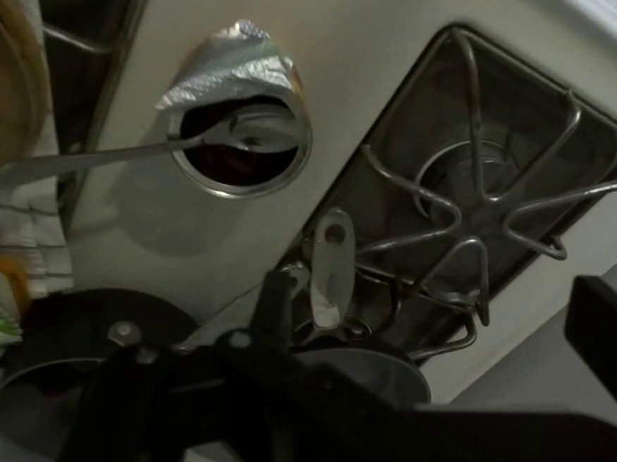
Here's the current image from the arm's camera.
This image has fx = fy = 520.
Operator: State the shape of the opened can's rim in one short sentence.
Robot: The can's rim is round.
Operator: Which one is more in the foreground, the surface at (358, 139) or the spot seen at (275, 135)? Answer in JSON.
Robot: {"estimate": "spot seen at (275, 135)"}
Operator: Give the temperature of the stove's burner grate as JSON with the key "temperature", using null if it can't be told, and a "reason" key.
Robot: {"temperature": null, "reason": "The photo can't show how hot or cold the grate is."}
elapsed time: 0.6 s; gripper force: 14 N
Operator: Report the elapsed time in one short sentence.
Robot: The elapsed time is 0.6 s.
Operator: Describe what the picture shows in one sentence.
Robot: A dim view from above of a light-coloured gas stove with metal burner grates, dark pans, and an open can with foil at its edge and a metal spoon resting across it, with dark gripper parts in the foreground.
